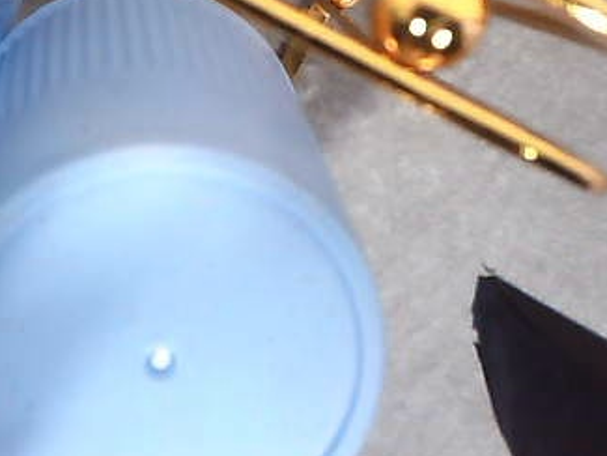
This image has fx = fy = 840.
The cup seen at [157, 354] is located 0.022 meters from the end effector's fingertips.
